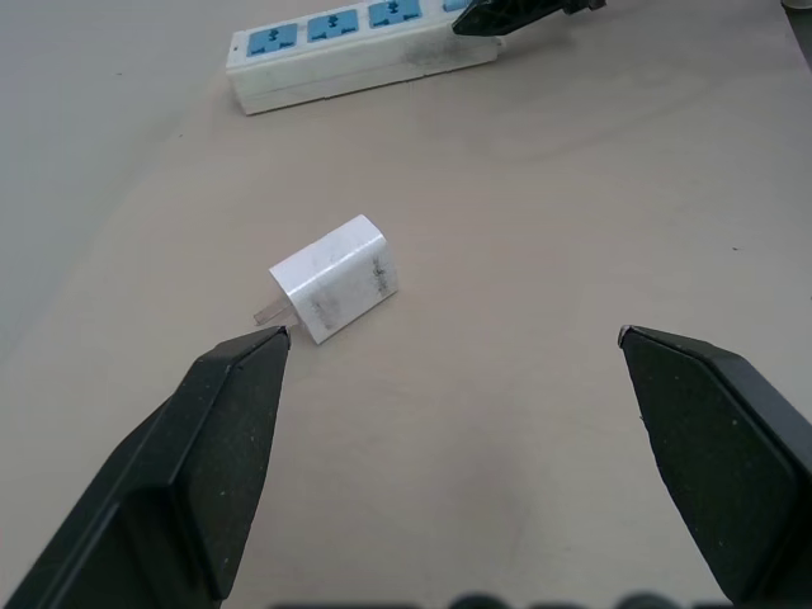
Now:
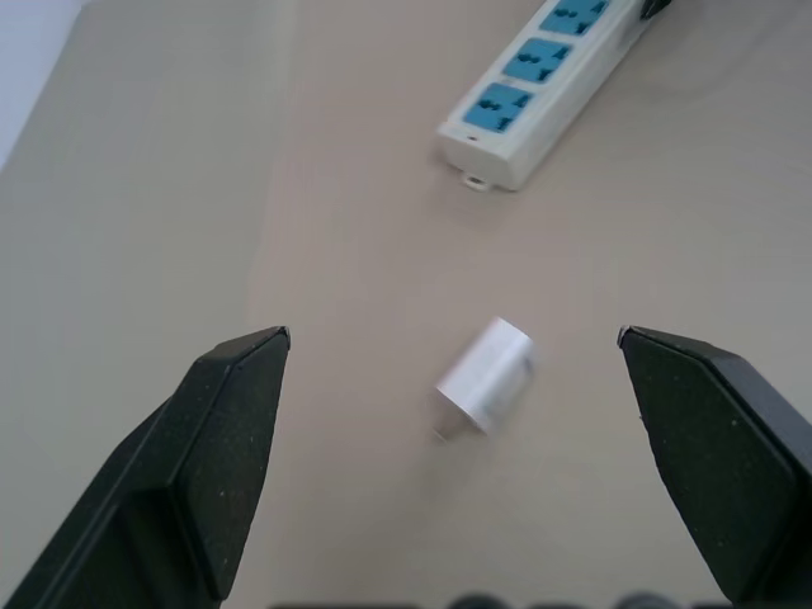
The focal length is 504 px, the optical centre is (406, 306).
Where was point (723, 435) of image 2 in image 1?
on the gripper
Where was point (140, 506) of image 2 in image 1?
on the gripper
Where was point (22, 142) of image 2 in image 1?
out of view
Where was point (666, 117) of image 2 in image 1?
[599, 105]
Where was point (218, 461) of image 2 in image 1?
on the gripper
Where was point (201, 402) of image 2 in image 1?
on the gripper
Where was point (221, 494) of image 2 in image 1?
on the gripper
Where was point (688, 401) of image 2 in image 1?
on the gripper
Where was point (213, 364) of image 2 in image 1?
on the gripper
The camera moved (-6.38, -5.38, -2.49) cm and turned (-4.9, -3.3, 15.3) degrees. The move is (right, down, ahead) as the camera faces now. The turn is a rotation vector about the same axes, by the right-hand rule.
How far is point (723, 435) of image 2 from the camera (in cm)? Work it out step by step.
Same point in image 1: it moves with the camera, so can't triangulate
Depth by eye ~ 7.0 cm
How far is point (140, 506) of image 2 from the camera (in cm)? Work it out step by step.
Same point in image 1: it moves with the camera, so can't triangulate
Depth by eye ~ 5.7 cm
